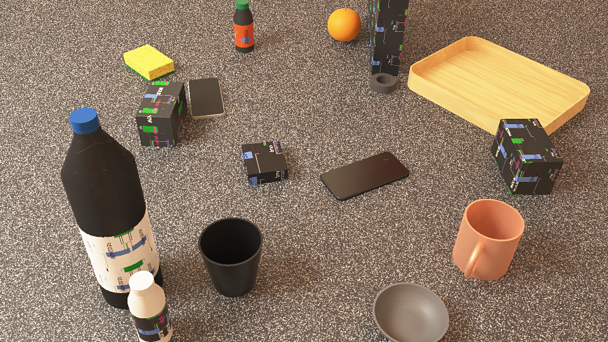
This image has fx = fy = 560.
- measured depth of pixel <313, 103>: 120.1 centimeters
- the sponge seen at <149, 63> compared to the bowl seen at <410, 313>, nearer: the bowl
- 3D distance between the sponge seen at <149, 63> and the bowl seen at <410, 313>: 80.2 centimeters
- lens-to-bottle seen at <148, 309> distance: 70.5 centimeters
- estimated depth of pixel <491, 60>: 134.6 centimeters
